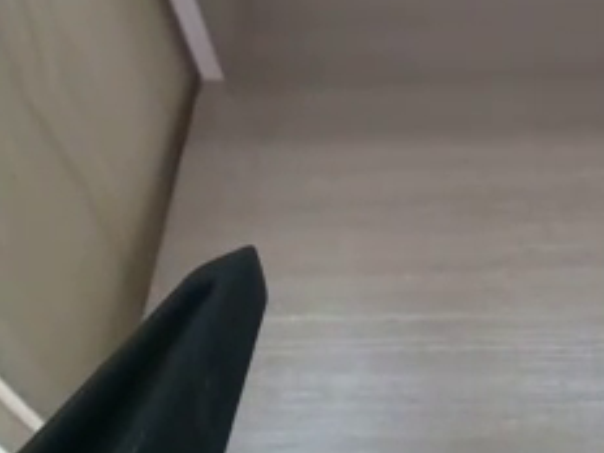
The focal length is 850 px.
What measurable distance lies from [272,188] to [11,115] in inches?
6.54

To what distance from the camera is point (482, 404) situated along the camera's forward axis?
1.458ft

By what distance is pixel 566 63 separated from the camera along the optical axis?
598 millimetres

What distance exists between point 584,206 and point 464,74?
14.2cm

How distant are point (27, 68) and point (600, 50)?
36.9 centimetres

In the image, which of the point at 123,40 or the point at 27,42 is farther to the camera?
the point at 123,40

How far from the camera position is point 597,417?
426 mm

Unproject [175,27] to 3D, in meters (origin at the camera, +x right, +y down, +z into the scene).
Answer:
(-0.079, -0.130, 0.619)

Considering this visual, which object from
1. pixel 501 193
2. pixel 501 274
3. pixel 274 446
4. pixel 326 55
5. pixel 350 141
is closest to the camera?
pixel 274 446

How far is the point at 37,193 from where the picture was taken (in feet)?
1.535

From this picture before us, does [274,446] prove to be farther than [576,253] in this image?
No

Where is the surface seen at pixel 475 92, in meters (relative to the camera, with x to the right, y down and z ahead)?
(0.118, -0.092, 0.593)

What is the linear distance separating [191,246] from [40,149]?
4.25 inches

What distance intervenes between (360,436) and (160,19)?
305 mm

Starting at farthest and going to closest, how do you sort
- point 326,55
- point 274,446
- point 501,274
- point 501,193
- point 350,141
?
point 326,55, point 350,141, point 501,193, point 501,274, point 274,446

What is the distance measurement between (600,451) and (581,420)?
0.020 meters

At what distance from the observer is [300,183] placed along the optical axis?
564 millimetres

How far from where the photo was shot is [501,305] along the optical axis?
18.93 inches

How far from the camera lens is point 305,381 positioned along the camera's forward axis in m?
0.473

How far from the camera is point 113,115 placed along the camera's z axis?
0.542m

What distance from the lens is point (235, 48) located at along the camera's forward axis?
0.656 meters

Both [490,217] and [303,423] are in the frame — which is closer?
[303,423]

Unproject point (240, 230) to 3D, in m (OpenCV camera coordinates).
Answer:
(-0.035, 0.004, 0.548)
